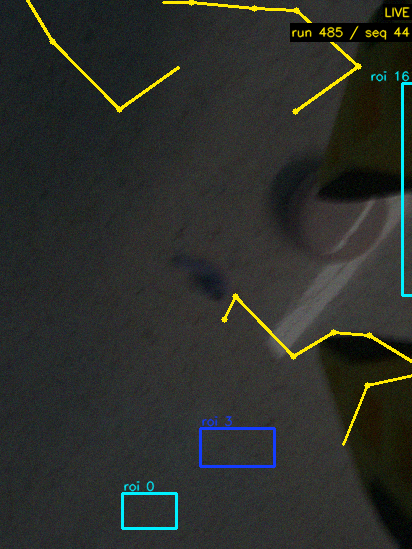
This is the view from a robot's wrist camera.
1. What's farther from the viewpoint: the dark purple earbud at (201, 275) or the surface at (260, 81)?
the dark purple earbud at (201, 275)
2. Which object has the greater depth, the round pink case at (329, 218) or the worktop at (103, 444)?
the worktop
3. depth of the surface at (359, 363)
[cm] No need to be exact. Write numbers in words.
seven centimetres
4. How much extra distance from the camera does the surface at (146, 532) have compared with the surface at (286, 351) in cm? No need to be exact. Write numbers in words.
four centimetres
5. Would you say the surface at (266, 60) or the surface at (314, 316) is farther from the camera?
the surface at (314, 316)
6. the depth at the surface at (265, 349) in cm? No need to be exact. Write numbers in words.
twenty-one centimetres
